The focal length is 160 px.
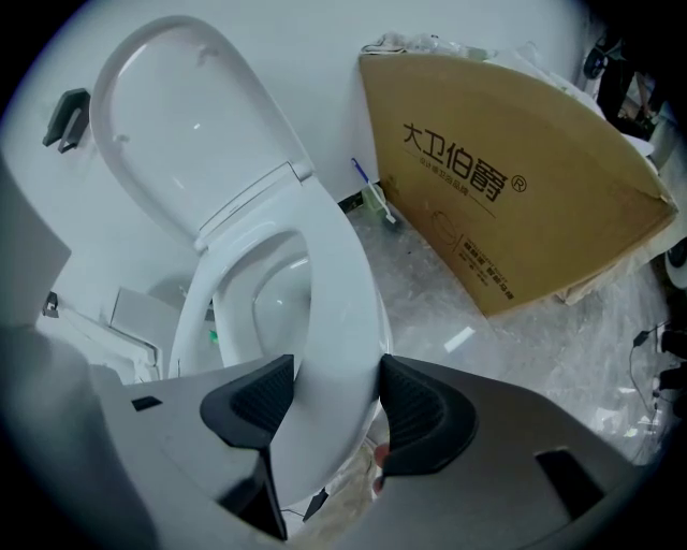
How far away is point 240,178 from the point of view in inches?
12.14

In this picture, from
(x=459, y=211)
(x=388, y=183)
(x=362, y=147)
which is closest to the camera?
(x=459, y=211)

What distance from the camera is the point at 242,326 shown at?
316 millimetres

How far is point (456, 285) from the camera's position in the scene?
0.559 m

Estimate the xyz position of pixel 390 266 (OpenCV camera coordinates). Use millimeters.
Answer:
(205, -40, 670)

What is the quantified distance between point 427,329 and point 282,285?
0.524 meters

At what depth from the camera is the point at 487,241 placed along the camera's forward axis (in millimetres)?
339

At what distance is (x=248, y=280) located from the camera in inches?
14.68

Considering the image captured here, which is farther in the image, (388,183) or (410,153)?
(388,183)

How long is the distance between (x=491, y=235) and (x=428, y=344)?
410mm

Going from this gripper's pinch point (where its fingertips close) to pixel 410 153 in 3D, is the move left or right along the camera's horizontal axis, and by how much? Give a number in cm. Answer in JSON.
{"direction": "right", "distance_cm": 22.4}

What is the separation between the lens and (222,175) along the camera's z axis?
284 millimetres

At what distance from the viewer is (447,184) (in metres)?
0.367

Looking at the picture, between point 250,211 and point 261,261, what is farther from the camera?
point 261,261

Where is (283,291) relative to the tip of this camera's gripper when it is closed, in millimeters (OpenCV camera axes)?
(-162, -8, 352)

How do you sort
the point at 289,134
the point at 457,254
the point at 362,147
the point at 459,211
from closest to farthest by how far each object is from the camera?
the point at 289,134
the point at 459,211
the point at 457,254
the point at 362,147

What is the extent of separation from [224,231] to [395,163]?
0.618m

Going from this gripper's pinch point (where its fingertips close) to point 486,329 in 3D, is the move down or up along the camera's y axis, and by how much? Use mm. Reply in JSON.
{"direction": "down", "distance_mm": 144}

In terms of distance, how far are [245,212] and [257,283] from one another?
0.181 metres

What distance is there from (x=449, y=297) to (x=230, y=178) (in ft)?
2.557

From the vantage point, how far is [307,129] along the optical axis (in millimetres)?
438

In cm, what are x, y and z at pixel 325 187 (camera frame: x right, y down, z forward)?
(-7.1, -39.6, 66.8)

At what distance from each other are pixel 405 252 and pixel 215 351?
1.075 metres

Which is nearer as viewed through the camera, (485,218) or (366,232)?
(485,218)

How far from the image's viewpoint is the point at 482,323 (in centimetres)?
48.1

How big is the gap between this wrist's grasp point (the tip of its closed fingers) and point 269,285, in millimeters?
384

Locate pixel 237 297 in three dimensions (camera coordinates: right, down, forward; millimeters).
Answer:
(-242, 48, 339)
